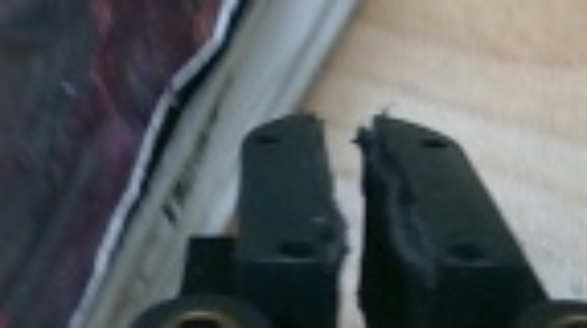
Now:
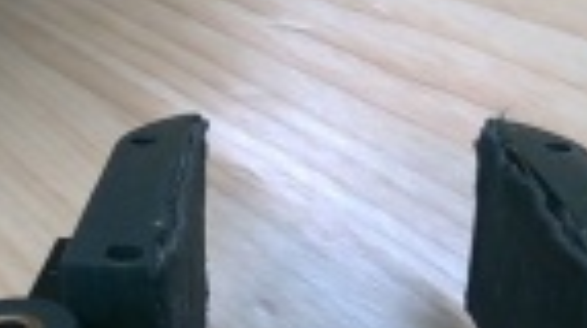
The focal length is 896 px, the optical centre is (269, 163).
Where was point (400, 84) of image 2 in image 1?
hidden
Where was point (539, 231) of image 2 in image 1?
on the gripper
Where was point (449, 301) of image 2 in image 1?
out of view
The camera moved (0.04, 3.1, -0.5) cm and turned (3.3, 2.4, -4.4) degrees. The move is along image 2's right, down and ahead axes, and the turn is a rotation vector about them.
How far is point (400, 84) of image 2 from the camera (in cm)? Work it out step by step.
Match in image 1: hidden, so can't triangulate
Estimated depth ≈ 13.5 cm
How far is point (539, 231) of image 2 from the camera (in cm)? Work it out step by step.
Match in image 1: it moves with the camera, so can't triangulate
Estimated depth ≈ 8.0 cm
